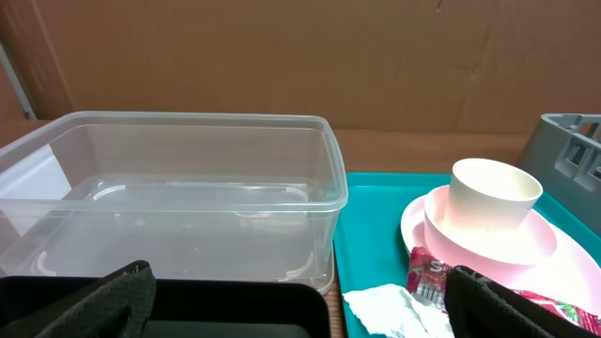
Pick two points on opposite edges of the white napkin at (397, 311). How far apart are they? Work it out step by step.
Real span ~ 7.5 cm
Edges: (352, 311), (439, 311)
Span in pixels = 439 - 352 = 87 px
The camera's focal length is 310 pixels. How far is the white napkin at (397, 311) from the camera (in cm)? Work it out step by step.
Distance from the camera = focal length * real span / span in pixels = 310 * 7.5 / 87 = 26.7 cm
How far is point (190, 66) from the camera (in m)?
0.574
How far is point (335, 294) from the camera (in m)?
0.282
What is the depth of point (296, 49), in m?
0.552
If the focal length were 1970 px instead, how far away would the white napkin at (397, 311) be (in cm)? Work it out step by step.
Distance from the camera = focal length * real span / span in pixels = 1970 * 7.5 / 87 = 169.8 cm
